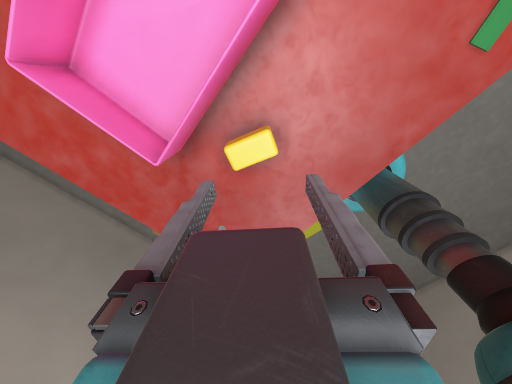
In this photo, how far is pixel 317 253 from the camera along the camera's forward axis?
1.49 meters

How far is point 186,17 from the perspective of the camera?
0.901 feet

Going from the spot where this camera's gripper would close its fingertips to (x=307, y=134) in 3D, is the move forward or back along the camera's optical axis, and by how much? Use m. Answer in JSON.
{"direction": "forward", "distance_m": 0.189}

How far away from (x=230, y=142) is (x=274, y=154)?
0.08 meters

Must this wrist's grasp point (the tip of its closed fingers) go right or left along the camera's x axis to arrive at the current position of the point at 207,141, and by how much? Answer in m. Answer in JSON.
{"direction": "left", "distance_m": 0.099}

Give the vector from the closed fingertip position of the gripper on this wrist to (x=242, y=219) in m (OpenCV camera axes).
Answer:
(-0.036, 0.073, 0.287)

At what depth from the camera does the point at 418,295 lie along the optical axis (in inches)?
64.14

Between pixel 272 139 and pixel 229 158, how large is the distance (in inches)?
3.25

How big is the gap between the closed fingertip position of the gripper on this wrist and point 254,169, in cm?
23.0

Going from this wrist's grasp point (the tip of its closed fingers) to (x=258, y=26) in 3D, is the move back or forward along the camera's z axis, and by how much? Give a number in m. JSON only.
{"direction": "forward", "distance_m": 0.091}

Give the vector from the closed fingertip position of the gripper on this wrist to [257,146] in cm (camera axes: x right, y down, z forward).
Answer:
(-0.1, -7.2, 15.3)

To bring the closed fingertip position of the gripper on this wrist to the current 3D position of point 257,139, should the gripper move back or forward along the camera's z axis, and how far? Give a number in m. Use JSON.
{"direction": "forward", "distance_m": 0.148}

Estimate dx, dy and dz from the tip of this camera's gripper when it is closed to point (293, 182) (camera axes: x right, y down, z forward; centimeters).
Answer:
(7.8, -1.5, 23.7)

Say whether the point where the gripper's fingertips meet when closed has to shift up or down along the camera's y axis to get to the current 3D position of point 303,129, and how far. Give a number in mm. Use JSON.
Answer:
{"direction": "up", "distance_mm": 112}

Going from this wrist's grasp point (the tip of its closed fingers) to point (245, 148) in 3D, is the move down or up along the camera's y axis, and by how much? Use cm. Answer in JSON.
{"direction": "up", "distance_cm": 7.0}

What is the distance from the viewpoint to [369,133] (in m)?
0.35

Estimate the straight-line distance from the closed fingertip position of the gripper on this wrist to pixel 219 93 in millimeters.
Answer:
243

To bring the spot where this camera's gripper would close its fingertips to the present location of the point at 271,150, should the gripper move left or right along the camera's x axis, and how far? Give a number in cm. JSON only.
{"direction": "right", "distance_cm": 2.3}

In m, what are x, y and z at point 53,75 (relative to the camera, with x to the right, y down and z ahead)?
(-0.301, -0.173, 0.279)

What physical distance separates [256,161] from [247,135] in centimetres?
4.8
